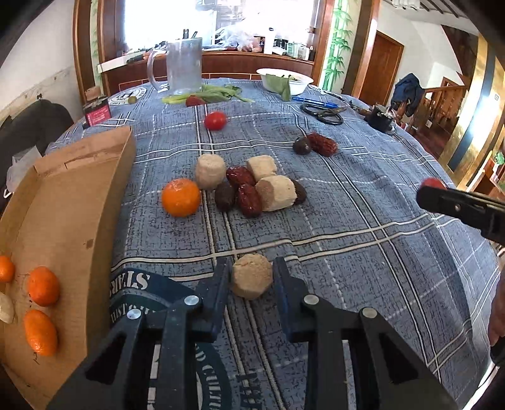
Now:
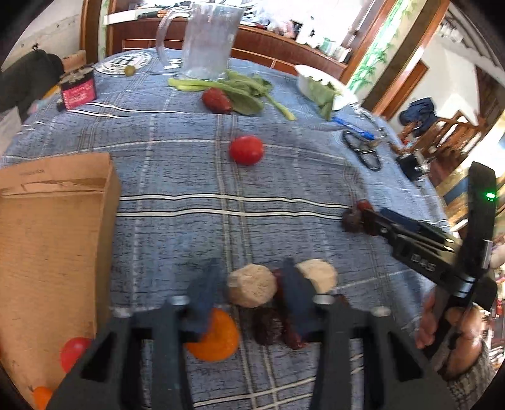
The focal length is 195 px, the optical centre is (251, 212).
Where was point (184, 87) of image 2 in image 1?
[173, 101]
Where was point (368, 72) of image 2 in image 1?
[337, 62]
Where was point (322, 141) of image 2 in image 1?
[273, 107]
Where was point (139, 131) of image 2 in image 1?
[145, 125]
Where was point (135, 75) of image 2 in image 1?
[137, 102]
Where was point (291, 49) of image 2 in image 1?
[261, 61]
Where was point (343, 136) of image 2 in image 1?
[303, 107]
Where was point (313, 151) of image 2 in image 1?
[265, 113]
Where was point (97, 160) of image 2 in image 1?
[122, 131]
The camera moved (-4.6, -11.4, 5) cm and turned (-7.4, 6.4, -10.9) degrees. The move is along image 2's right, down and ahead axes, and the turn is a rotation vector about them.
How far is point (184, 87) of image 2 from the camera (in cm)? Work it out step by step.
Match in image 1: (173, 101)
Lens distortion: too large to triangulate
Depth ≈ 22.5 cm
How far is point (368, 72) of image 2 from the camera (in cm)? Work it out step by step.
Match in image 1: (337, 62)
Lens distortion: too large to triangulate
Depth ≈ 66.7 cm
